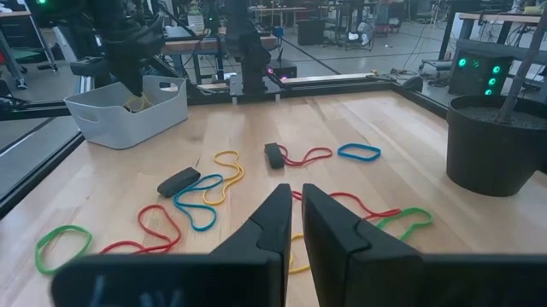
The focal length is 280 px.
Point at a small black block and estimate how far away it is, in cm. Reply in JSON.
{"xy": [185, 177], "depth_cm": 37.7}
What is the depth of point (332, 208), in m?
0.081
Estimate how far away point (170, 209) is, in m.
0.341
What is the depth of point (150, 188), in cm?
38.1
